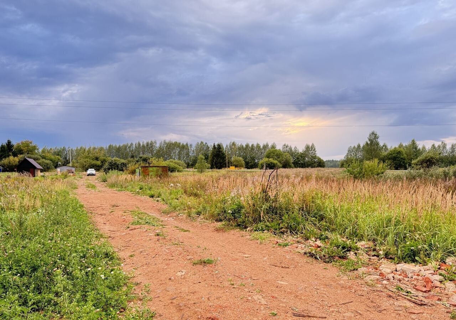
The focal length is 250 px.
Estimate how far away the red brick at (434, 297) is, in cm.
315.8
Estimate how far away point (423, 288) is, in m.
3.346
